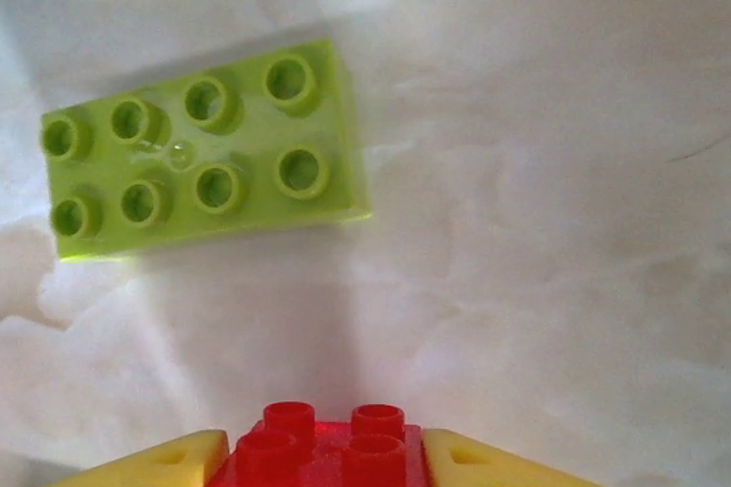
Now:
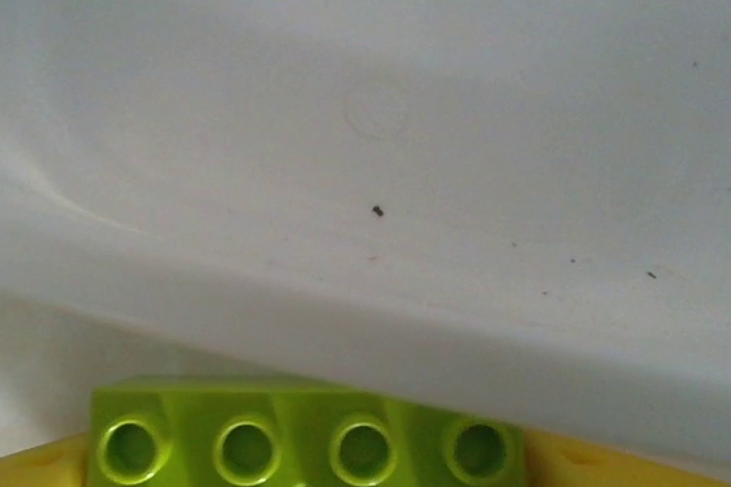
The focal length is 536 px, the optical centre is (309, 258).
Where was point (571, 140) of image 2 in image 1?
out of view
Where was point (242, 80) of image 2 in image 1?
out of view
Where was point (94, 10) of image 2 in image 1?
out of view
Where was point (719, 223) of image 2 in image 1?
out of view
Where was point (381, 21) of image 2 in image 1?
out of view
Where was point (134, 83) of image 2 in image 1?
out of view
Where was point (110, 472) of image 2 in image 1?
moved
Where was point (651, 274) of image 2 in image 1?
out of view
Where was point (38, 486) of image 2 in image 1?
on the gripper
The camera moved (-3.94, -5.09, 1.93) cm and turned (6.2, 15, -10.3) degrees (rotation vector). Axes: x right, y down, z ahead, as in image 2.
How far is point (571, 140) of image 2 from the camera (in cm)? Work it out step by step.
In image 1: out of view, so can't triangulate
Depth ≈ 9.9 cm
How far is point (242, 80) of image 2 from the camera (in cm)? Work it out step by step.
In image 1: out of view, so can't triangulate
Depth ≈ 10.1 cm
